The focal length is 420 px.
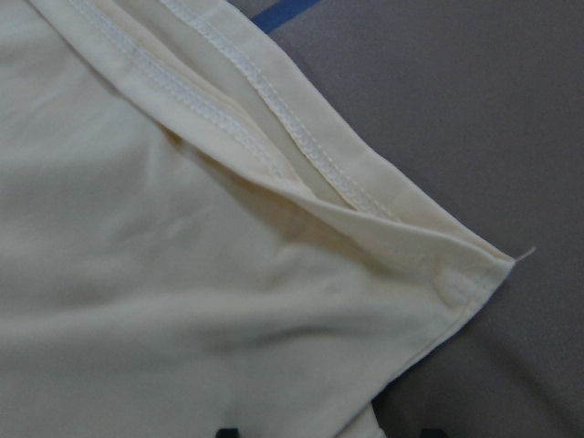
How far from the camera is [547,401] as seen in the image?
14.1 centimetres

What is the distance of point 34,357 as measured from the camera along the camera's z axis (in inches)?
6.13

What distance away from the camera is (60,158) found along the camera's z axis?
0.17m

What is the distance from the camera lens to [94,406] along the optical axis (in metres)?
0.15

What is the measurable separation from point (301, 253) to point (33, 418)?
0.11 metres

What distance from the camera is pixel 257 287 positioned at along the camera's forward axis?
0.15 metres

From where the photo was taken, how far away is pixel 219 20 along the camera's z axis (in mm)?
177

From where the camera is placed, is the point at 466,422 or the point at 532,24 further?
the point at 532,24

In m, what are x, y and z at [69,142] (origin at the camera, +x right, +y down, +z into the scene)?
(-0.092, -0.031, 0.173)

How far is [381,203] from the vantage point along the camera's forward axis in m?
0.16

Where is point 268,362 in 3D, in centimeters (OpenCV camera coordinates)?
(-0.9, 5.1, 14.9)

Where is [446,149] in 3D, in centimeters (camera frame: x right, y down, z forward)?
(5.8, -2.6, 15.8)

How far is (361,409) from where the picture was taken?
5.67 inches

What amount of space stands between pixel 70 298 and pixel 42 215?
37 millimetres

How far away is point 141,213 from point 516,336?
143mm

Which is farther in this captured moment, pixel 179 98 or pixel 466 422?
pixel 179 98

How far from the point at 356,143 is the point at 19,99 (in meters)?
0.14

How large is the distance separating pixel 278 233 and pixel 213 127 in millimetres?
48

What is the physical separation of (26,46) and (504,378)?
0.761 ft

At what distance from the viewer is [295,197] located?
6.13 inches
